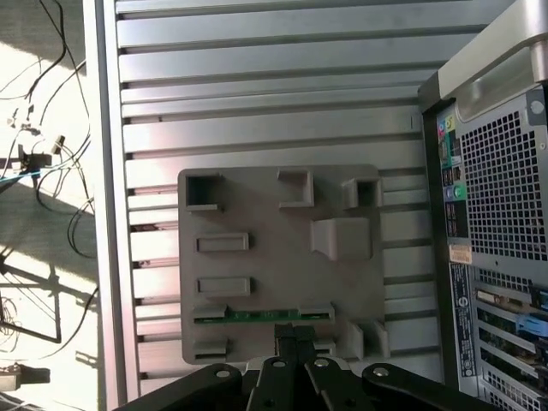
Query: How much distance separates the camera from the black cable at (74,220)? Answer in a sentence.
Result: The z-distance from the camera to the black cable at (74,220) is 1193 millimeters.
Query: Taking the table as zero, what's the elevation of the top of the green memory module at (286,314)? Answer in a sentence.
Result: Measured up from the table, the highest point of the green memory module at (286,314) is at 32 millimeters.
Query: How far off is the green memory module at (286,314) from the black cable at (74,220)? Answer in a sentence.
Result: The black cable at (74,220) and the green memory module at (286,314) sit about 1106 millimeters from each other.
